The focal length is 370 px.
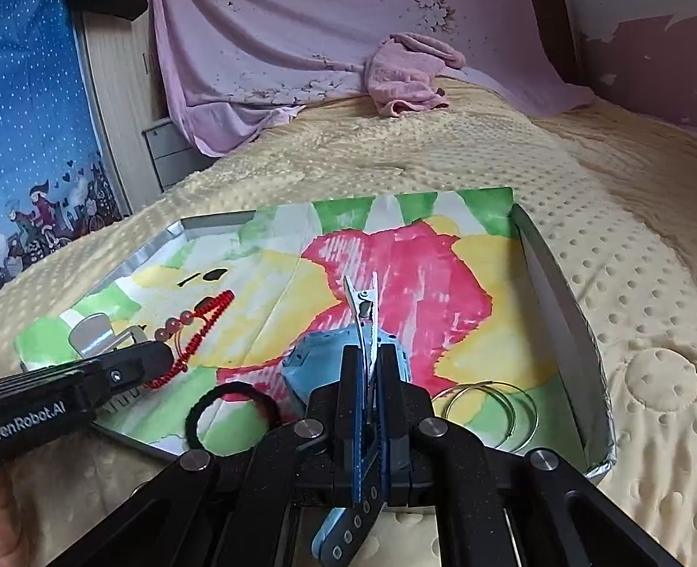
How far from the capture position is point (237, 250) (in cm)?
34.1

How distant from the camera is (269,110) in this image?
114.4 centimetres

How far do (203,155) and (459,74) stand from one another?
3.207 ft

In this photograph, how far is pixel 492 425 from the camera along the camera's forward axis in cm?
15.0

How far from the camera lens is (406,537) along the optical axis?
11.2 centimetres

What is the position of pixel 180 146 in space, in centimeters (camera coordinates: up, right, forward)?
(53.4, -67.3, 126.0)

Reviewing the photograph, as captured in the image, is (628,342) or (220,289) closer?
(628,342)

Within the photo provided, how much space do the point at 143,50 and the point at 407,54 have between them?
3.691 ft

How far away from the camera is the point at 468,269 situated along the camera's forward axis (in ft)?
0.850

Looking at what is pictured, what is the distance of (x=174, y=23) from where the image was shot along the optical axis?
3.727 feet

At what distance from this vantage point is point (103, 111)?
1.013 metres

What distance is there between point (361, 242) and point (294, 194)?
0.206 meters

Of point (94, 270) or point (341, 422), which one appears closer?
point (341, 422)

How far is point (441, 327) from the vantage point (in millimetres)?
216

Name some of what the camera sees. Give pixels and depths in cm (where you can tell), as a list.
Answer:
- silver hair clip [359,302]
- blue watch [312,367]: 15.1 cm
- silver tray [561,290]: 18.3 cm

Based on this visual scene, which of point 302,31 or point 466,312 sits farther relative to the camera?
point 302,31

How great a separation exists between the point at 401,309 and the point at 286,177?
365mm

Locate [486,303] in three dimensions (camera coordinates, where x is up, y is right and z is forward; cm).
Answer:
(-1.4, 9.0, 22.7)
